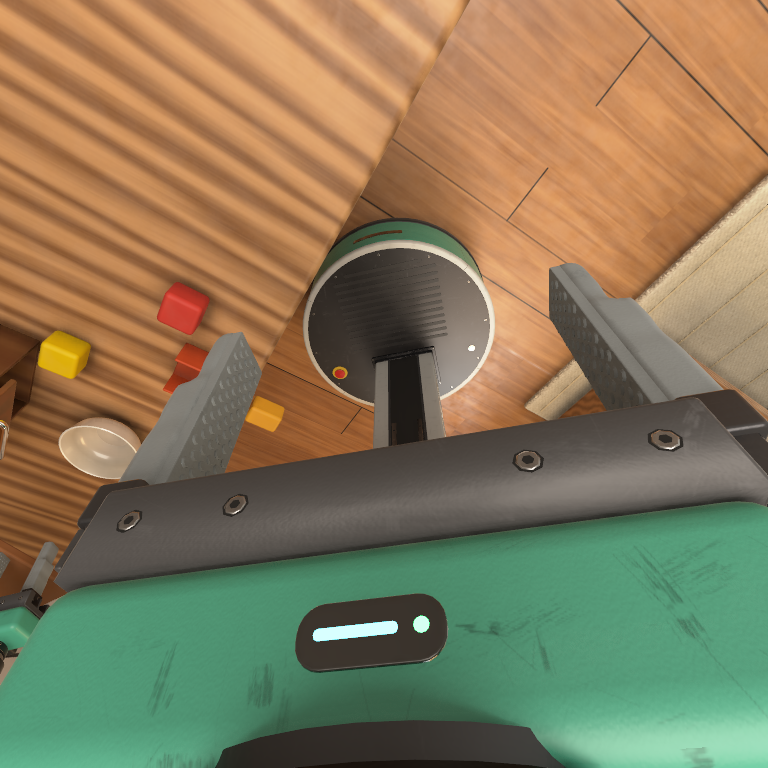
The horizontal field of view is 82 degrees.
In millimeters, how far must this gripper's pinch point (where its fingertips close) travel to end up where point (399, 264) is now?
1069

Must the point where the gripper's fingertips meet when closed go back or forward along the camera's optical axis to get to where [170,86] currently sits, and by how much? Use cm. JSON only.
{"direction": "forward", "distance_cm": 39.8}

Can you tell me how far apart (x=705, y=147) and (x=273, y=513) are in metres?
1.664

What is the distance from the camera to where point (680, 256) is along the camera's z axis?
4.771 feet

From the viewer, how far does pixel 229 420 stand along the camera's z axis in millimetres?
142

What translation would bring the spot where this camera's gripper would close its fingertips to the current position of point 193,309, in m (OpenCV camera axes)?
(-0.303, -0.095, 0.532)

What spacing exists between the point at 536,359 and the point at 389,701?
1.757 metres

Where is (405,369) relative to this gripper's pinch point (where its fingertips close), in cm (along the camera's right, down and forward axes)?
(5.9, -2.0, 113.4)

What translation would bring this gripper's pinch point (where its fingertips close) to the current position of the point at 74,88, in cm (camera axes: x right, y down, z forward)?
(-39.7, -35.4, 39.9)

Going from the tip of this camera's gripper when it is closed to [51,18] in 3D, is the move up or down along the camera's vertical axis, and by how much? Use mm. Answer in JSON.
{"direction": "up", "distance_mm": 408}

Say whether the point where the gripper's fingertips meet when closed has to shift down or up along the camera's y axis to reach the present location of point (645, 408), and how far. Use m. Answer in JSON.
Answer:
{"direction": "down", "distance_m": 0.026}

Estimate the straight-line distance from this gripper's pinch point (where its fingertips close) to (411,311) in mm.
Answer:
1130

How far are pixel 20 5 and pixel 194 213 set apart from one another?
10.79 inches

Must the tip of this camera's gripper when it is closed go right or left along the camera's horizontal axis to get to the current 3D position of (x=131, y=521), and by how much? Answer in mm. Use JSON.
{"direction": "left", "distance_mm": 49}

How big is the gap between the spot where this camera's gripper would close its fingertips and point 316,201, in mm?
549

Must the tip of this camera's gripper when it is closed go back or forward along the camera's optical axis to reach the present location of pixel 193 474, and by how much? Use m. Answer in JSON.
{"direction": "back", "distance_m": 0.046}

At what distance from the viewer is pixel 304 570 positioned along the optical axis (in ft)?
0.209

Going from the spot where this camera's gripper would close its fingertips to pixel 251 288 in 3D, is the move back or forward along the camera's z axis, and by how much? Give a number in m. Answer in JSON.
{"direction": "forward", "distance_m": 0.564}

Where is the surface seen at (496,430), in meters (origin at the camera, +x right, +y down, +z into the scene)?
(0.020, 0.008, 0.078)

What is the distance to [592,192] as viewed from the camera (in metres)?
1.335
